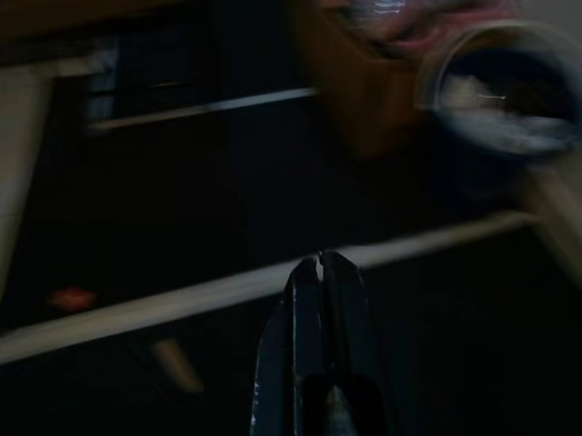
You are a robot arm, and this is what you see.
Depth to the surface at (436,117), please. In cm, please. 79.3 cm.
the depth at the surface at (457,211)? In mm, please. 958 mm.
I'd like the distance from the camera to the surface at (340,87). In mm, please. 981 mm.
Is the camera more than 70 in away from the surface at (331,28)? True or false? False.
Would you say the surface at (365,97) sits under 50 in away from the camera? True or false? True.
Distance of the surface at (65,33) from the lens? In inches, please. 31.1 in.
